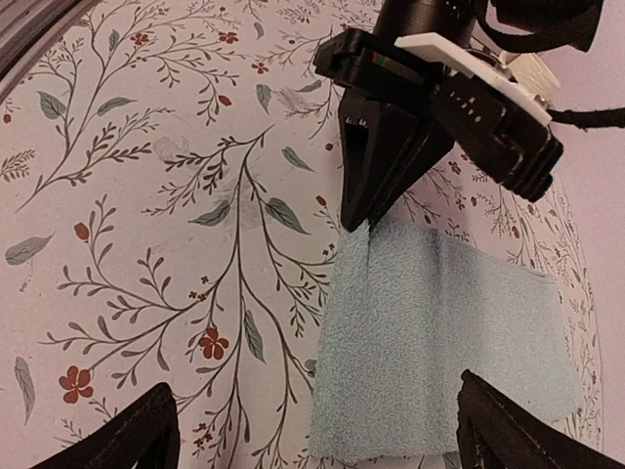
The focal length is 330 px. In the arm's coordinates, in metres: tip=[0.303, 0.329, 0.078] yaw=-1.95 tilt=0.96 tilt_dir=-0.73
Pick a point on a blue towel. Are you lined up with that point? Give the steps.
Blue towel: at (424, 308)
Spot straight below the gripper: (253, 393)
Error right in the picture ≈ 0.114 m
Error up in the picture ≈ 0.051 m
Picture right, in the arm's axes = (cos(yaw), sin(yaw)) = (cos(-1.95), sin(-1.95)) = (-0.370, -0.929)
Picture up, in the arm's axes = (-sin(yaw), cos(yaw)) = (0.929, -0.370)
Move = error right × picture right + error up × picture up = 0.114 × (-0.370, -0.929) + 0.051 × (0.929, -0.370) = (0.005, -0.125) m
Target = tip + move = (0.303, 0.329) + (0.005, -0.125) = (0.308, 0.204) m
Distance to move = √(0.005² + (-0.125)²) = 0.125 m
Lined up (within 0.02 m)? 0.125 ≥ 0.02, so no
